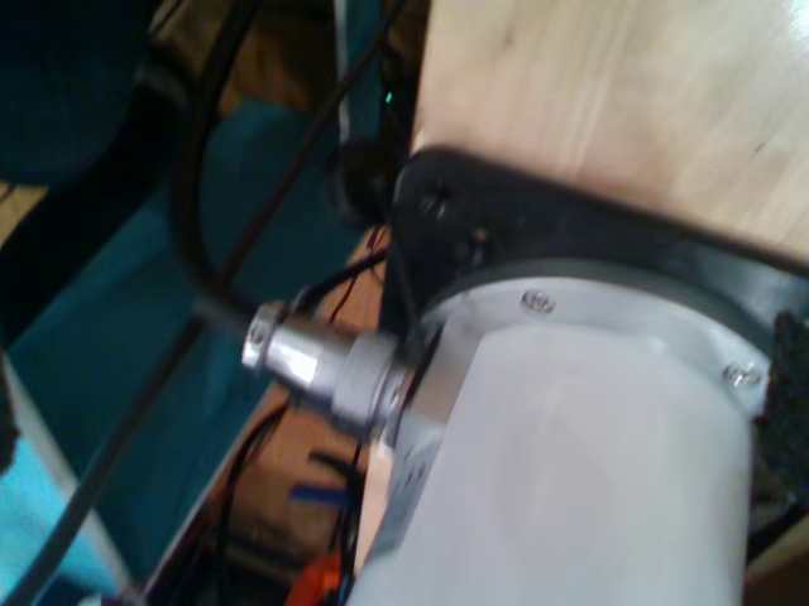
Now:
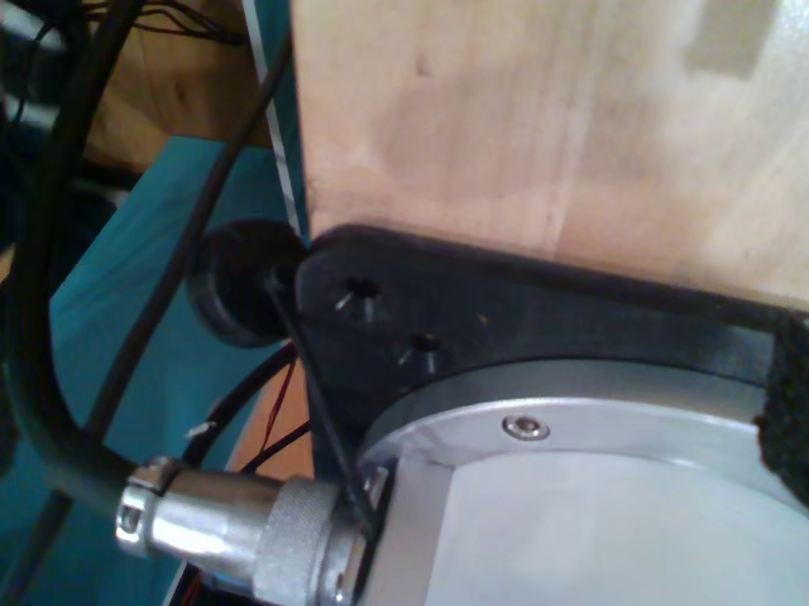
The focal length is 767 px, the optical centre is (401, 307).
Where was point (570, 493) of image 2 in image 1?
[562, 344]
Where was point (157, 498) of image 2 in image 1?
[275, 327]
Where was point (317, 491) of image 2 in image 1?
[385, 337]
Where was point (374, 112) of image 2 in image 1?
[471, 67]
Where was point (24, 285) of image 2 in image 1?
[183, 174]
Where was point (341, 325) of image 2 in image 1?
[422, 219]
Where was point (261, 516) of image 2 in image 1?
[344, 346]
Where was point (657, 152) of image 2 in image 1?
[648, 113]
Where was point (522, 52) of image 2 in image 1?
[571, 38]
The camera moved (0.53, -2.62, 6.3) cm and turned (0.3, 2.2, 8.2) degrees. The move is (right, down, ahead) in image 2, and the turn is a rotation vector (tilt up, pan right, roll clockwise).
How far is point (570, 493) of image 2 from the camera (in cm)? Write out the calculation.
Same point in image 1: (562, 344)
Lens distortion: small
Corrected for the turn = (562, 344) rotated by (-0.3, -2.2, -8.2) degrees = (535, 327)
Parallax in y = 327 - 493 = -166 px
Pixels from centre = 327 - 307 = 20 px
Depth = (focal length * move down - pixels from centre * move ahead) / parallax = (767 * (-2.62) - 20 * 6.3) / (-166) = (-2009.54 - 126) / (-166) = -2135.54 / (-166) = 12.9 cm
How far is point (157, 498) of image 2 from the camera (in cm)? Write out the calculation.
Same point in image 1: (275, 327)
Lens distortion: small
Corrected for the turn = (275, 327) rotated by (-0.3, -2.2, -8.2) degrees = (249, 351)
Parallax in y = 351 - 498 = -147 px
Pixels from centre = 351 - 307 = 44 px
Depth = (focal length * move down - pixels from centre * move ahead) / parallax = (767 * (-2.62) - 44 * 6.3) / (-147) = (-2009.54 - 277.2) / (-147) = -2286.74 / (-147) = 15.6 cm
